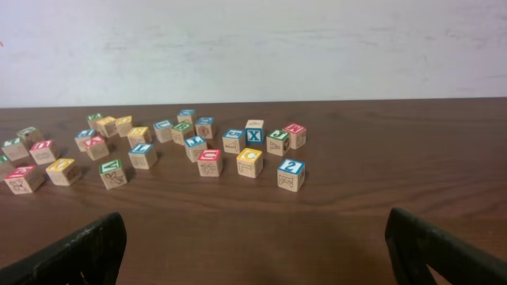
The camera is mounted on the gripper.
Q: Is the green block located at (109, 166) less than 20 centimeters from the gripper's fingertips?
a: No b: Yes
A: a
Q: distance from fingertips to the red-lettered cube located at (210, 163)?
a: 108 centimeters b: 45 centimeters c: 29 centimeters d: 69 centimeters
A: c
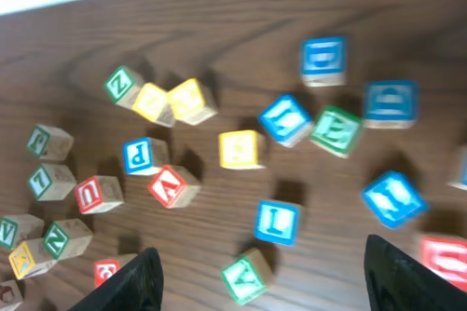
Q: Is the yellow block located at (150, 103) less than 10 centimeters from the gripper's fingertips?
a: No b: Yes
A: a
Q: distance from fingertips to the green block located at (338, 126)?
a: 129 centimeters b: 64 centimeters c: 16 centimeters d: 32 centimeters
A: c
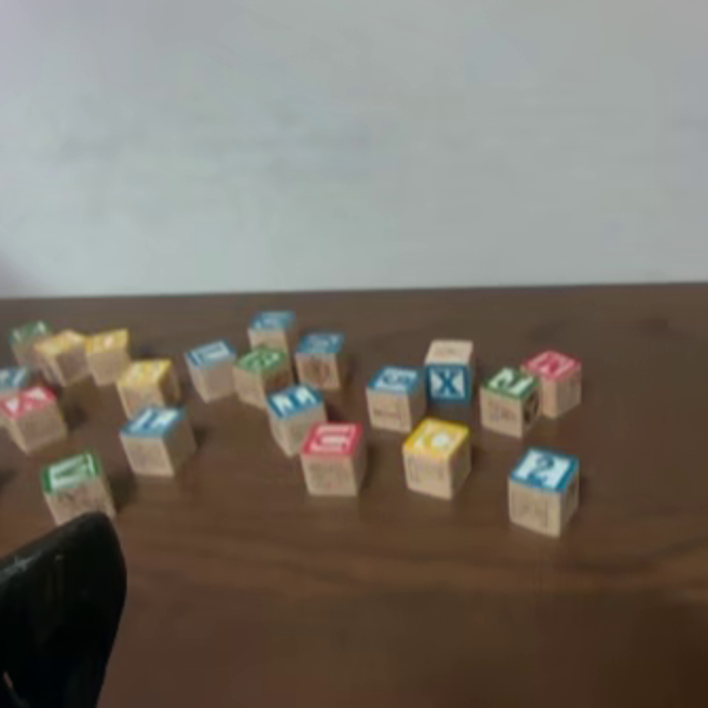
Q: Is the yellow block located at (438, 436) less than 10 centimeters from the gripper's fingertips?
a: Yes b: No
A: b
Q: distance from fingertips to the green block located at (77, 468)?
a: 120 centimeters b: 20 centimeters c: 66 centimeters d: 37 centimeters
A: d
